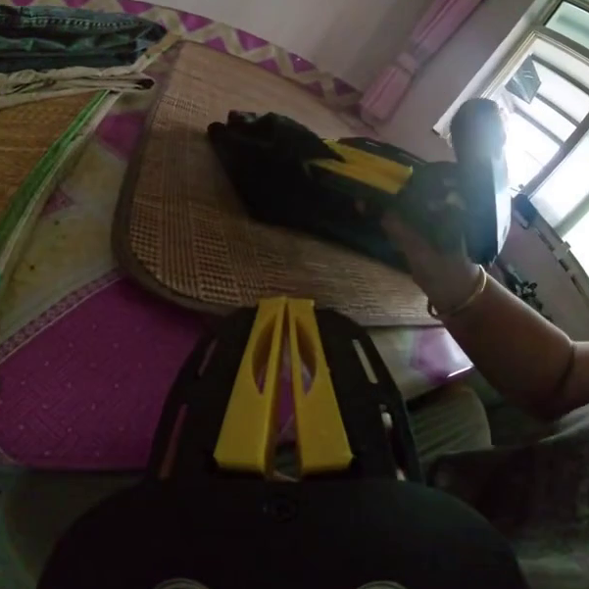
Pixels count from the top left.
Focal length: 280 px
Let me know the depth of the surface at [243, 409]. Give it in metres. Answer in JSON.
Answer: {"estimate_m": 0.073}
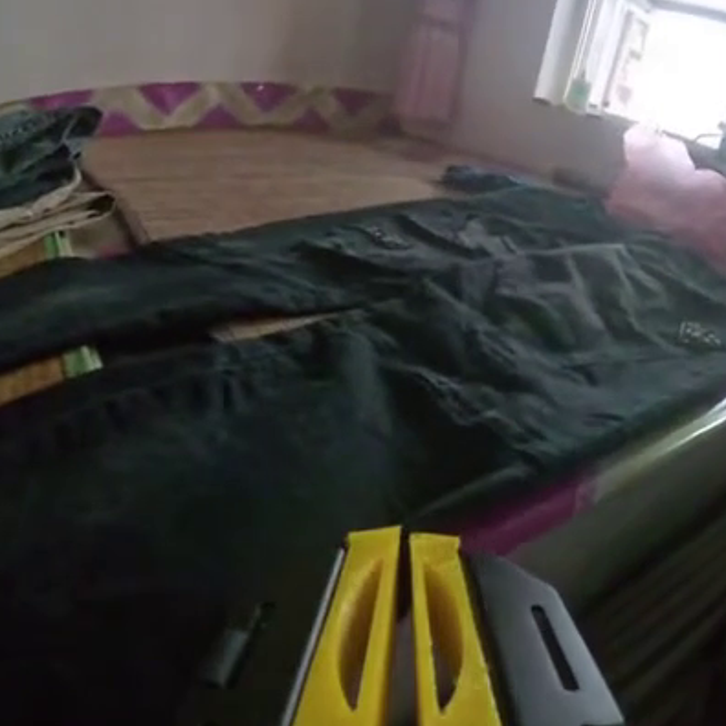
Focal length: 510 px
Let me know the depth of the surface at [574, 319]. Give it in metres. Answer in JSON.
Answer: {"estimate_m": 0.498}
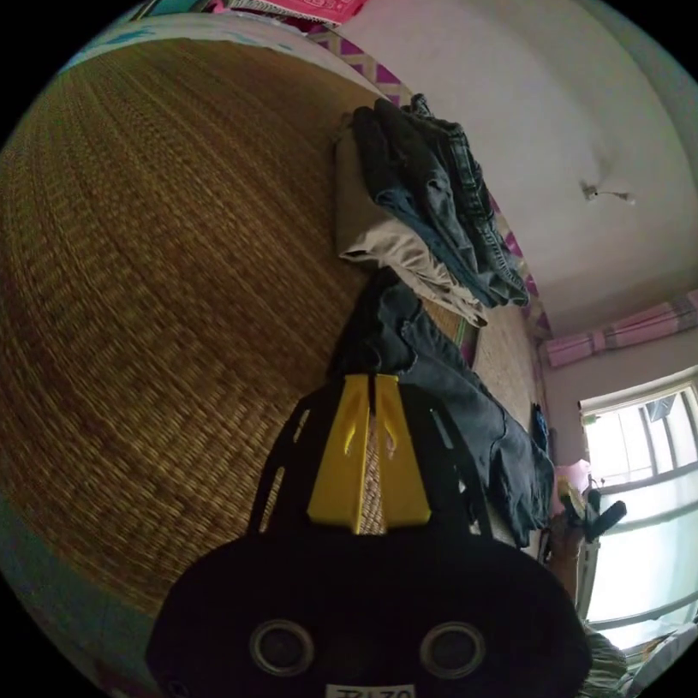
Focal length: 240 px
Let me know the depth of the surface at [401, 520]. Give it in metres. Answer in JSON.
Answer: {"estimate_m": 0.055}
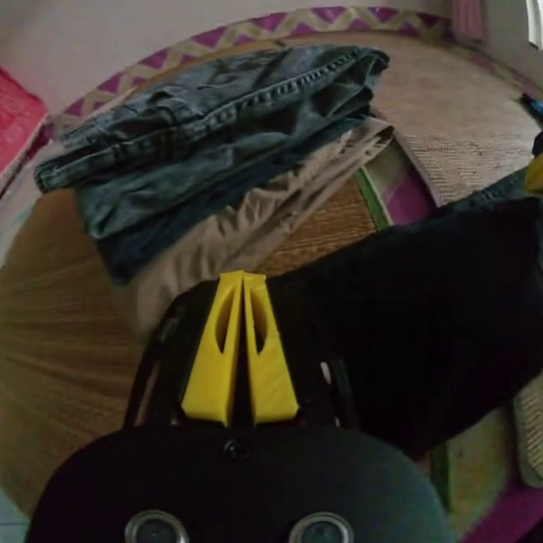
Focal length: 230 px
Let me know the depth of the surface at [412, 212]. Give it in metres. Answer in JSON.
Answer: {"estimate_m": 0.301}
